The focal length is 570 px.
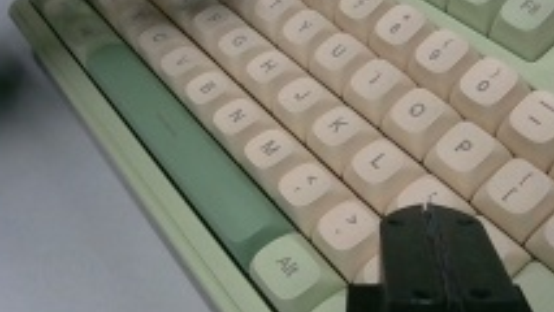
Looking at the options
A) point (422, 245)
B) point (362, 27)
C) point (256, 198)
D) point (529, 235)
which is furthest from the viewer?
point (362, 27)

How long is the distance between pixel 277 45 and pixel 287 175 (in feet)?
0.20

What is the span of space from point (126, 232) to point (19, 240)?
43mm

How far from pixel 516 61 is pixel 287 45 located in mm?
76

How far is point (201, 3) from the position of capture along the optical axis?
22.6 centimetres

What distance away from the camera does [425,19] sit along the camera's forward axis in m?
0.17

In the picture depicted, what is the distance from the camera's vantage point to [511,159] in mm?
139

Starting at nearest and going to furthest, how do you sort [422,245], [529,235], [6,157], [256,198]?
[422,245] < [529,235] < [256,198] < [6,157]

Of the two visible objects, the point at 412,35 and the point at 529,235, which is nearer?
the point at 529,235

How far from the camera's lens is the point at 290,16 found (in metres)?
0.21

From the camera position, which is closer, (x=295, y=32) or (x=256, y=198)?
(x=256, y=198)

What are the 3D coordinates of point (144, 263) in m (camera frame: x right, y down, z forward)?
(-0.044, 0.037, 0.197)

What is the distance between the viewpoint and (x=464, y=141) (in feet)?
0.49

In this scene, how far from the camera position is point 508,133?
14.5 centimetres

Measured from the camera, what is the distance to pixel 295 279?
0.467 ft

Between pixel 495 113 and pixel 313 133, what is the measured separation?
5.3 cm

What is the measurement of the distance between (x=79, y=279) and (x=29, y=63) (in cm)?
13.3

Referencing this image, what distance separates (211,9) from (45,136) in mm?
92

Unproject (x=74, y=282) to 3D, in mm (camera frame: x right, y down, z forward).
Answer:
(-68, 43, 203)

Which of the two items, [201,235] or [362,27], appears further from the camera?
[362,27]

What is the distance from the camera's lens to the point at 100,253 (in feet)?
0.68

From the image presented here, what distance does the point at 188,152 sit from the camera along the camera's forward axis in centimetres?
18.2

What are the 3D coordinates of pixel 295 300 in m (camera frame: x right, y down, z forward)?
(0.005, 0.036, 0.139)
